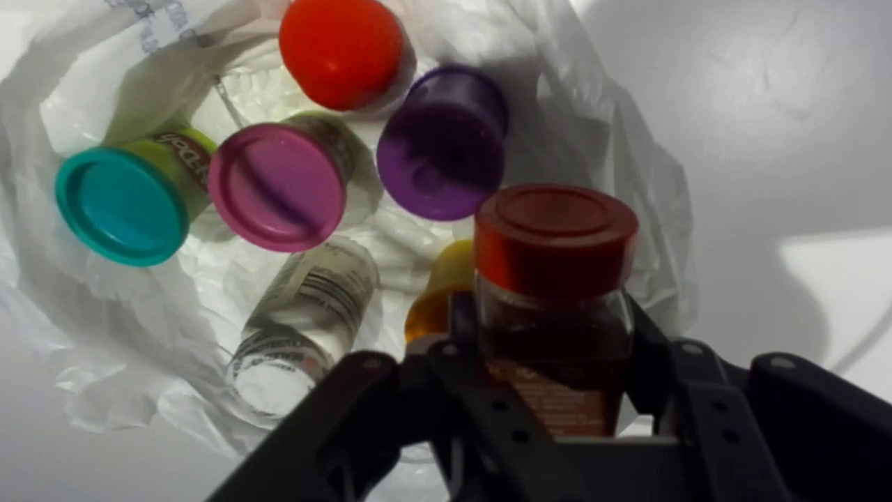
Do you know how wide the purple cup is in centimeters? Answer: 4.3
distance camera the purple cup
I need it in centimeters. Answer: 17.5
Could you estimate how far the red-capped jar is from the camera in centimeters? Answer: 12.4
